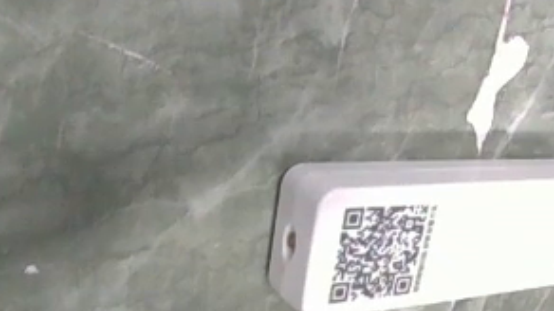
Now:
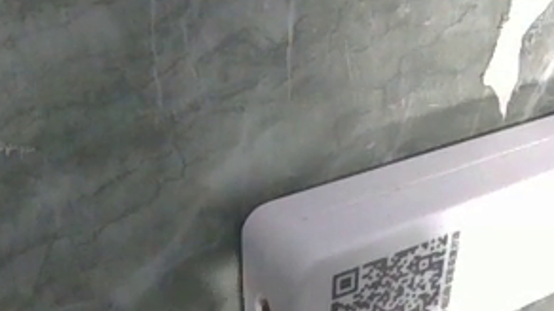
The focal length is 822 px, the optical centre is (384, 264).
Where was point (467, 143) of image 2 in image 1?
[451, 160]
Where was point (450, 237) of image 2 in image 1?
[430, 209]
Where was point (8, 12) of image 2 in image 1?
out of view
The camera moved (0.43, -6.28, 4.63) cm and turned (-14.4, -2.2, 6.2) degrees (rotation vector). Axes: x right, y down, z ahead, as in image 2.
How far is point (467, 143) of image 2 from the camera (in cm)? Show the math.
Same point in image 1: (451, 160)
Lens distortion: small
Corrected for the turn = (451, 160) rotated by (14.4, 2.2, -6.2) degrees = (464, -71)
Parallax in y = -71 - 143 = -214 px
Pixels from centre = -71 - 264 = -335 px
Depth = (focal length × move down - pixels from centre × move ahead) / parallax = (822 × (-6.28) - (-335) × 4.63) / (-214) = (-5162.16 - (-1551.05)) / (-214) = -3611.11 / (-214) = 16.9 cm
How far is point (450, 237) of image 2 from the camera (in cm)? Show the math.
Same point in image 1: (430, 209)
Lens distortion: small
Corrected for the turn = (430, 209) rotated by (14.4, 2.2, -6.2) degrees = (447, -14)
Parallax in y = -14 - 237 = -251 px
Pixels from centre = -14 - 264 = -278 px
Depth = (focal length × move down - pixels from centre × move ahead) / parallax = (822 × (-6.28) - (-278) × 4.63) / (-251) = (-5162.16 - (-1287.14)) / (-251) = -3875.02 / (-251) = 15.4 cm
